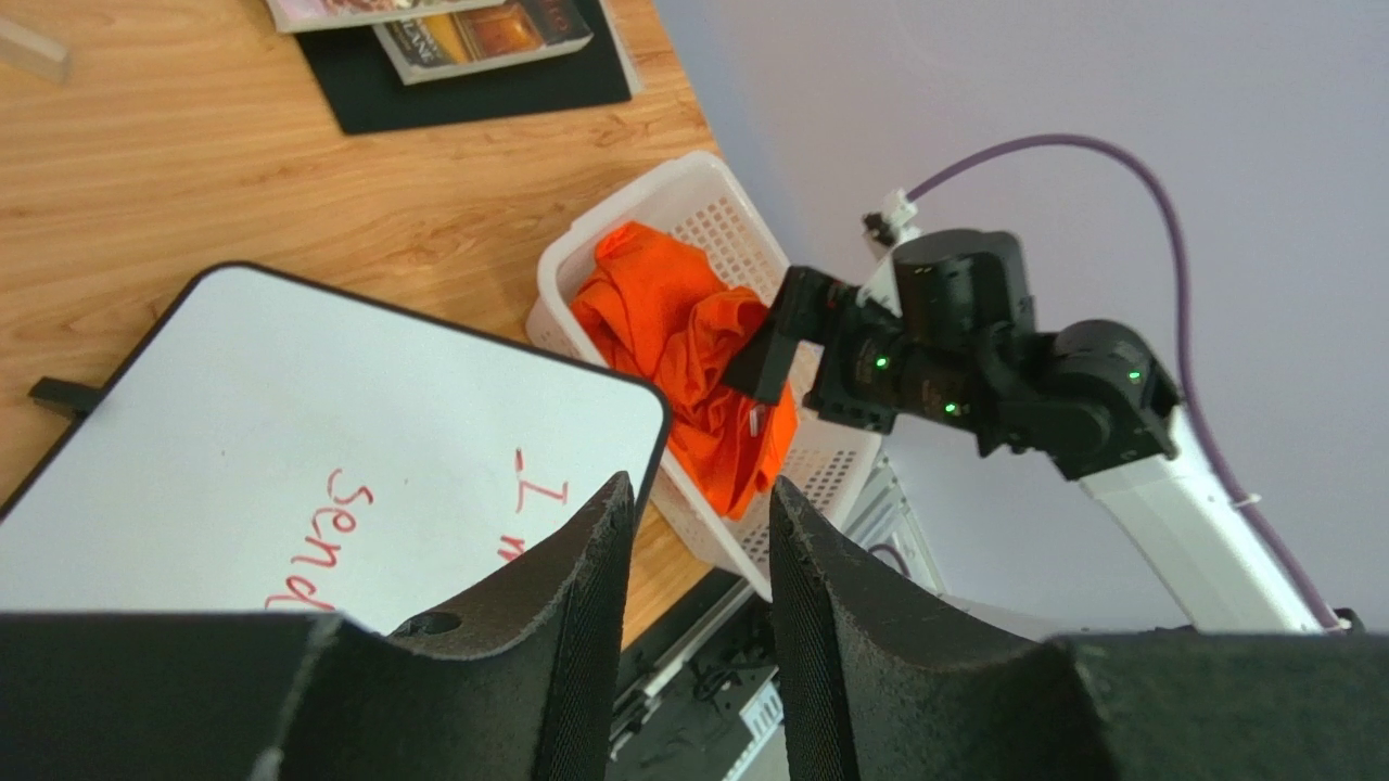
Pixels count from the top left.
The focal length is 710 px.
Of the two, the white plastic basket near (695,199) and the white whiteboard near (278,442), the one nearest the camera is the white whiteboard.
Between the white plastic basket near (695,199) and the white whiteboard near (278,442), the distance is 42.7 cm.
